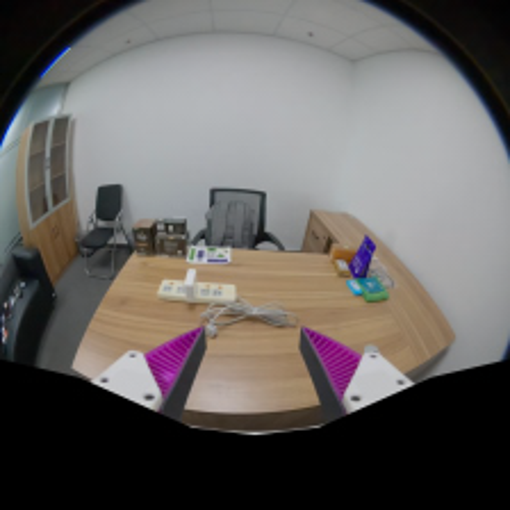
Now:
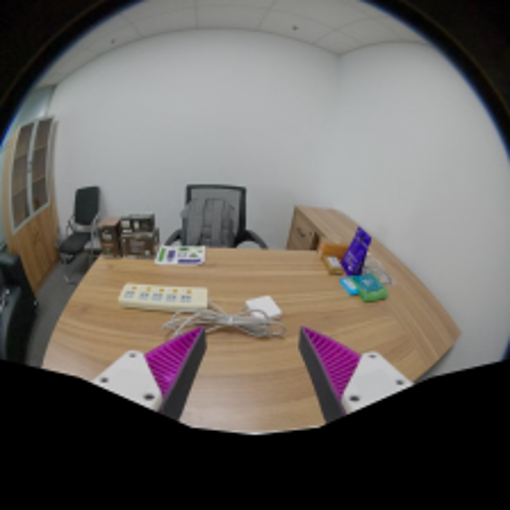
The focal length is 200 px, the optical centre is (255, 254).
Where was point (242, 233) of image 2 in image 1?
[261, 234]
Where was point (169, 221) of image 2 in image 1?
[193, 221]
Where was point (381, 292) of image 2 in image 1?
[382, 294]
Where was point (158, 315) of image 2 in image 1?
[193, 306]
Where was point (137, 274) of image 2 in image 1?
[171, 271]
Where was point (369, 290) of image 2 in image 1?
[372, 291]
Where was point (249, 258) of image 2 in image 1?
[269, 259]
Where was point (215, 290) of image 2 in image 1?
[241, 286]
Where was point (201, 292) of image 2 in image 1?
[230, 288]
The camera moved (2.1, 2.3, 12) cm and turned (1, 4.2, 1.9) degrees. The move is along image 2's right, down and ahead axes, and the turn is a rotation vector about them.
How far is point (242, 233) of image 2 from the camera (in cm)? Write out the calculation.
Match in image 1: (261, 234)
Lens distortion: small
Corrected for the turn = (261, 234) rotated by (-1, -4.2, -1.9) degrees = (246, 238)
Shift in y = 238 − 233 = 5 px, too small to triangulate
Depth ≈ 135.3 cm
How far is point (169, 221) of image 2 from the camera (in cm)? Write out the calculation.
Match in image 1: (193, 221)
Lens distortion: too large to triangulate
Depth ≈ 177.7 cm
